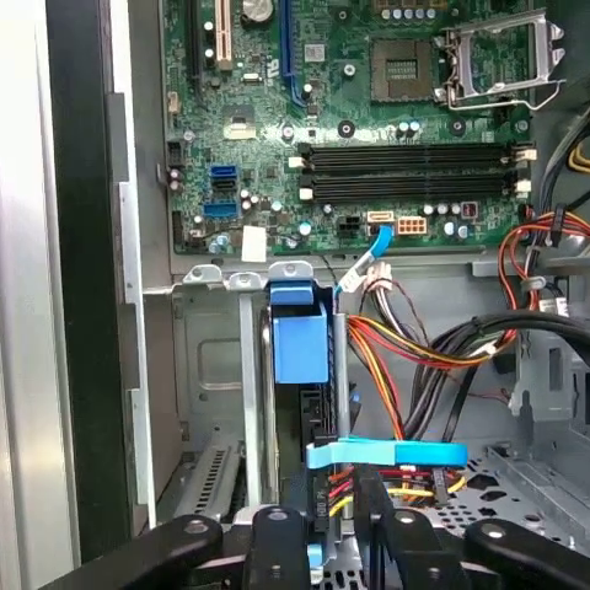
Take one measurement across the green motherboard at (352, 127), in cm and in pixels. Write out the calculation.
Physical span ≈ 24.9 cm
Opposite edges: (167, 127), (529, 127)
Apparent span = 529 − 167 = 362 px
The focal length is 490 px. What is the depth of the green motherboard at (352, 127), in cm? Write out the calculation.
Depth = focal length × physical span ÷ apparent span = 490 × 24.9 ÷ 362 = 33.7 cm
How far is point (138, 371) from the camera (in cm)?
18.7
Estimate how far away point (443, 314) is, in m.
0.355
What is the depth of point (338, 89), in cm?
33.3
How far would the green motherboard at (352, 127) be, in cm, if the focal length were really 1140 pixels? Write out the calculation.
Depth = focal length × physical span ÷ apparent span = 1140 × 24.9 ÷ 362 = 78.4 cm
